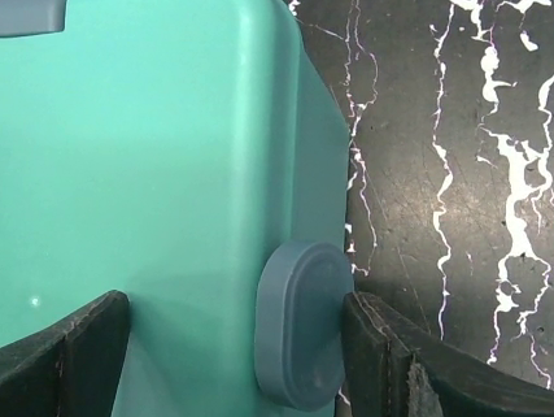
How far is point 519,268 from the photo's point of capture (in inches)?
10.12

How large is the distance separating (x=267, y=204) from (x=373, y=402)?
0.062 metres

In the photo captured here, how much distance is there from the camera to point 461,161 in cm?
27.1

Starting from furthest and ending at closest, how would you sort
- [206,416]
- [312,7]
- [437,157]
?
[312,7] > [437,157] > [206,416]

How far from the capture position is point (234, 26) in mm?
148

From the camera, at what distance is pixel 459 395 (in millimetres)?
70

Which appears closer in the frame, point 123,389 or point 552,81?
point 123,389

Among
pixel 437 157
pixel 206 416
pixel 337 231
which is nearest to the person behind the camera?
pixel 206 416

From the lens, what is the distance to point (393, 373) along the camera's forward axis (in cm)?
9.4

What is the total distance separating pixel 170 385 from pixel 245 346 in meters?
0.026

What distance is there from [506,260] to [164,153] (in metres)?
0.190

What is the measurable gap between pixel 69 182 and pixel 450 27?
0.216 m

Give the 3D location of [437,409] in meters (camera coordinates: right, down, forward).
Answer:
(0.023, 0.029, 0.073)

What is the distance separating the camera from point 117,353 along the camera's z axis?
0.420 ft

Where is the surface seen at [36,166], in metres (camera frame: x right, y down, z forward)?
(-0.077, -0.013, 0.163)

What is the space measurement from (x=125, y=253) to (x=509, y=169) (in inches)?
7.91

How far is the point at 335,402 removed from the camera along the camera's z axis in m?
0.278

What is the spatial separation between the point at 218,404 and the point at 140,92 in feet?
0.306

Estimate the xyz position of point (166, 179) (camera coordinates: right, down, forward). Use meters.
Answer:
(-0.032, -0.008, 0.149)

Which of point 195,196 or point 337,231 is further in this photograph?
point 337,231

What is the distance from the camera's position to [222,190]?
0.144 m

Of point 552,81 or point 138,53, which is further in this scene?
point 552,81

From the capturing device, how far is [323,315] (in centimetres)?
14.6
